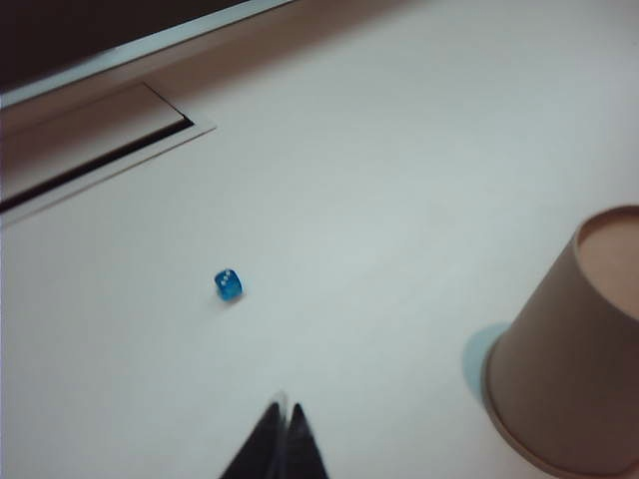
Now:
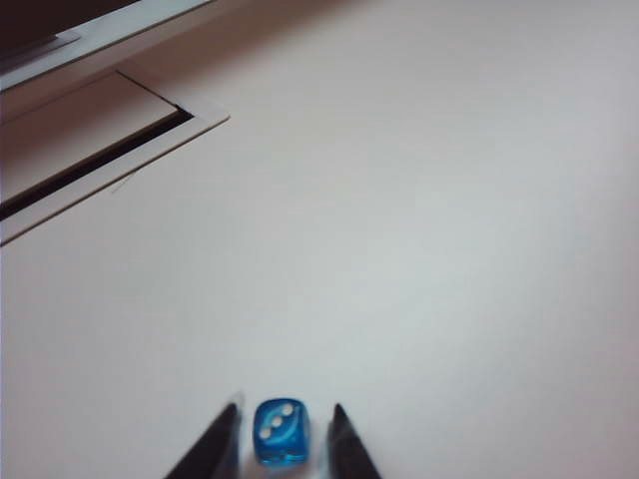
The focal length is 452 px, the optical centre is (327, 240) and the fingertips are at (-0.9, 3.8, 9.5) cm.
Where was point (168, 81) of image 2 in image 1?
[180, 94]
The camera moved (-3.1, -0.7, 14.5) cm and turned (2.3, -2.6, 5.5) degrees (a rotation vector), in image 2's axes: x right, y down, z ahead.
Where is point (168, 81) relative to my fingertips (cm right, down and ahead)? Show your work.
Same point in image 1: (180, 94)
Lens distortion: small
Corrected for the turn = (180, 94) rotated by (-2.3, 2.6, -5.5) degrees = (192, 129)
Shift in y = 129 - 81 = 48 px
Pixels from centre = 129 - 240 = -111 px
Depth = (focal length * move down - pixels from centre * move ahead) / shift = (452 * (-0.7) - (-111) * 14.5) / 48 = (-316.4 - (-1609.5)) / 48 = 1293.1 / 48 = 26.9 cm
Right of the camera = (x - centre x) * depth / focal length = (168 - 327) * 26.9 / 452 = -9.5 cm
Down from the camera = (y - centre y) * depth / focal length = (81 - 240) * 26.9 / 452 = -9.5 cm
Offset = (right, down, depth) - fingertips = (-9.5, -9.5, 26.9) - (-0.9, 3.8, 9.5) = (-8.6, -13.3, 17.4) cm
Would closing now pinch that exact spot? no
